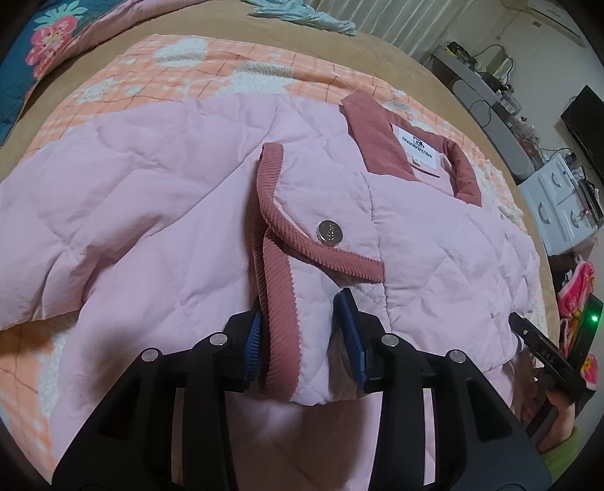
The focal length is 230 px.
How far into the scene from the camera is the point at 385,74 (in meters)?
0.488

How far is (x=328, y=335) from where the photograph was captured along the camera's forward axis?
9.4cm

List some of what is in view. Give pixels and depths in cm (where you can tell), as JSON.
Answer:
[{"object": "teal floral quilt", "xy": [49, 49]}, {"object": "silver snap", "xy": [330, 233], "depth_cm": 11.5}, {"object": "dusty-rose collar", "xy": [373, 139], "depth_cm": 21.2}, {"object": "pink quilted jacket", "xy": [151, 226], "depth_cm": 10.4}, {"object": "orange-and-white blanket", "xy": [234, 71], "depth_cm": 25.1}]

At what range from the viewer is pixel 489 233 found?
0.184 metres

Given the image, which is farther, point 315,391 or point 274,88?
point 274,88

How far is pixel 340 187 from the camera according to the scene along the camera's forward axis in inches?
5.39

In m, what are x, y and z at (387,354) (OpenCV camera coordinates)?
(0.029, 0.038, 0.068)

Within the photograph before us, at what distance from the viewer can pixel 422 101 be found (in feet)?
1.581

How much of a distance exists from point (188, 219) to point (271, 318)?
7.2cm

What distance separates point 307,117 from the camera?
202 mm

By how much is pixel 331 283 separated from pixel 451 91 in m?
2.456

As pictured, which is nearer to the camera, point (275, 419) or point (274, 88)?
point (275, 419)

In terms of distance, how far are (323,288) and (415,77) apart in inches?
38.21

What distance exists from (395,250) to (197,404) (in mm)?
123

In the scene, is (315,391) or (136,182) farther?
(136,182)

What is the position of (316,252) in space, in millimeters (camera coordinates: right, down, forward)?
(7, 6, 106)

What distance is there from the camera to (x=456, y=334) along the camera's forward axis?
11.4 centimetres

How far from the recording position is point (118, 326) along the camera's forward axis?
0.251 ft
